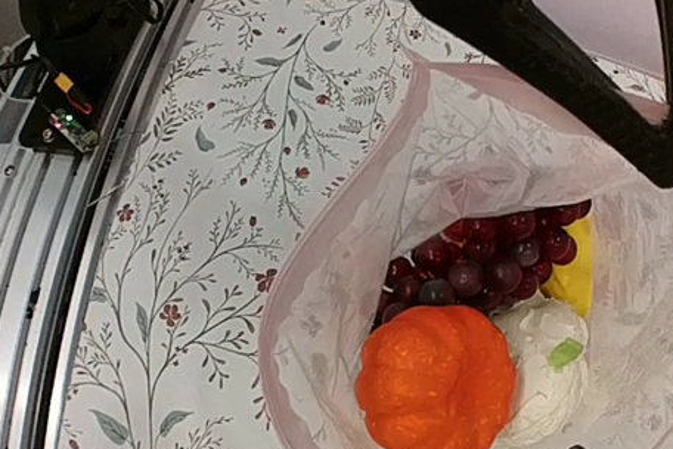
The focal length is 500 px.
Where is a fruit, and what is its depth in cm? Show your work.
Pixel: (465, 275)
Edges: (464, 260), (464, 297)
Apparent span = 297 - 260 = 37 px
Real span ≈ 2.0 cm
Depth = focal length · real span / apparent span = 500 · 2.0 / 37 = 27.0 cm
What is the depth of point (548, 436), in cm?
25.3
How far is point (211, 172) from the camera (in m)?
0.394
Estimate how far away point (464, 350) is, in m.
0.222
